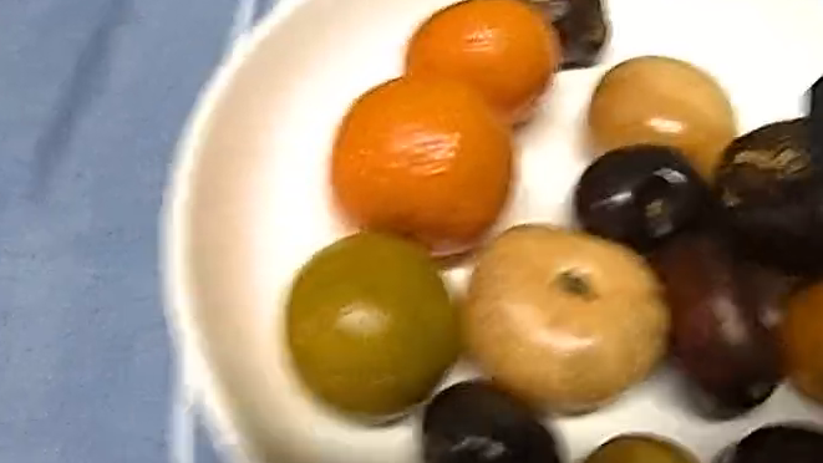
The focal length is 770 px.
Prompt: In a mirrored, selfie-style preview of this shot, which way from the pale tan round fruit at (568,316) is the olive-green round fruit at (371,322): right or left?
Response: right

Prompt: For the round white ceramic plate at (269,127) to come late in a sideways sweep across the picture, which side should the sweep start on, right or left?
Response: right

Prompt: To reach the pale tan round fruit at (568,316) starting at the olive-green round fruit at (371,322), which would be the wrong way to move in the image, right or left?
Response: left

